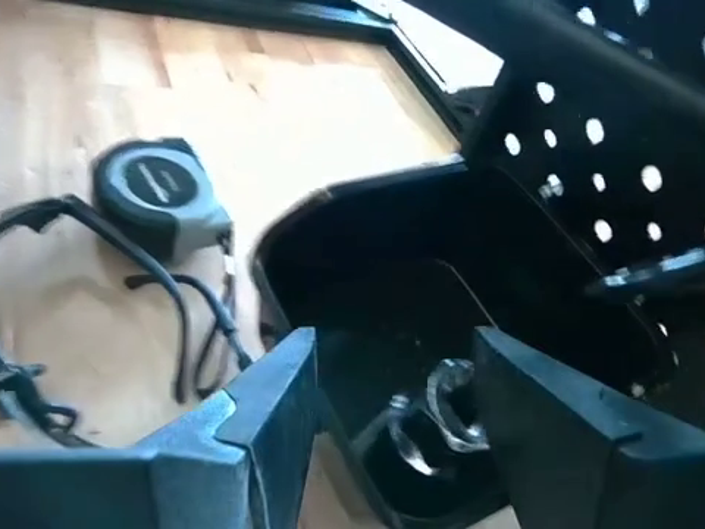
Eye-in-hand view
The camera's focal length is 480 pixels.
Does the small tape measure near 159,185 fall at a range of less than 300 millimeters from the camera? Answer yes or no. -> Yes.
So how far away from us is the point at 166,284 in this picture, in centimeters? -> 20.2
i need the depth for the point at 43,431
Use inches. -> 5.4
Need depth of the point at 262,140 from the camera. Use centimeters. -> 32.9
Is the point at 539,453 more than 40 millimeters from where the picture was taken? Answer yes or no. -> Yes.
